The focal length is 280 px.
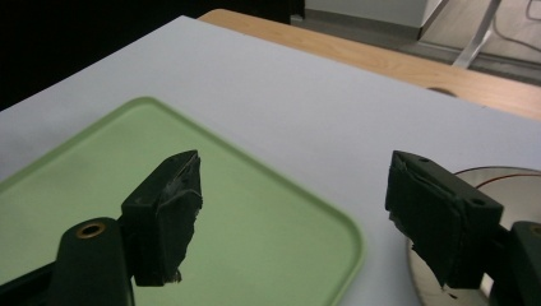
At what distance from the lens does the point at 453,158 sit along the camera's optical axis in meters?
0.29

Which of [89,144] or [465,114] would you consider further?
[89,144]

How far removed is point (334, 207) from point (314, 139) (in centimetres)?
10.0

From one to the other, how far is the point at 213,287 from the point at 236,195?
0.09m

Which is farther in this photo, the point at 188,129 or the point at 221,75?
the point at 221,75

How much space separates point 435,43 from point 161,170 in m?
1.80

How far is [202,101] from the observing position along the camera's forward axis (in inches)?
16.06

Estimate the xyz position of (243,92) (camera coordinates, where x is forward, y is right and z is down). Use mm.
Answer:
(410, -40, -89)

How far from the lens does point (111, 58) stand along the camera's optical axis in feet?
1.74

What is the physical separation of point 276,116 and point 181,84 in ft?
0.59

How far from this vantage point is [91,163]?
1.156 feet

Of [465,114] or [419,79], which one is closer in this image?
[465,114]

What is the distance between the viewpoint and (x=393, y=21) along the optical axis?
1.58 metres

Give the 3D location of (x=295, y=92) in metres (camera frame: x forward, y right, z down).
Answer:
(0.395, 0.036, -0.086)

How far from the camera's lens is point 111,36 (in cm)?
86.4

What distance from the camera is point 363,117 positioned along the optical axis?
344mm

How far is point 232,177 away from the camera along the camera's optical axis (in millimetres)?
308
